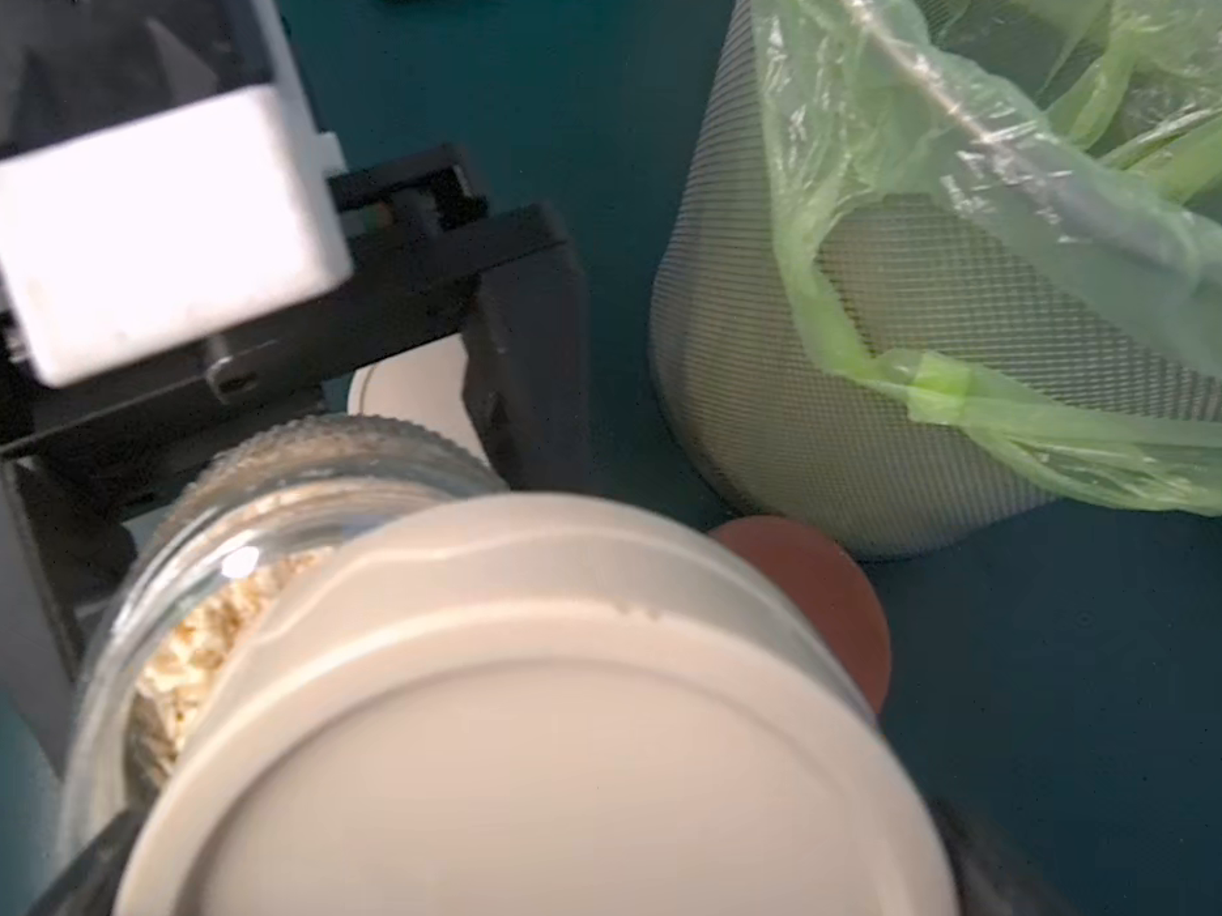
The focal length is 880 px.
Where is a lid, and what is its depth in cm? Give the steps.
Position in the image: (540, 886)
Opposite edges: (139, 844), (939, 844)
Size in the image = 939 - 139 = 800 px
Physical size ~ 7.1 cm
Distance = focal length * physical size / size in the image = 880 * 7.1 / 800 = 7.8 cm
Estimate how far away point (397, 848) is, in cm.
7.9
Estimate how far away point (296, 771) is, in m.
0.077
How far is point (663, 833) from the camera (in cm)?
7.9
